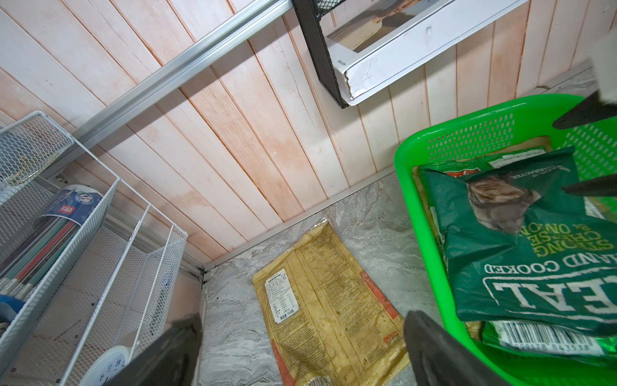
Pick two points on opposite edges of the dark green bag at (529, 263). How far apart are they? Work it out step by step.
True span ≈ 20.2 cm
Opposite edges: (514, 162), (539, 322)
Span in the image = sqrt((539 - 514)^2 + (322 - 162)^2) = 162 px
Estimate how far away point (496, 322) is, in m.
0.230
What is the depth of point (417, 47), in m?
0.246
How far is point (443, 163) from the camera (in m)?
0.385
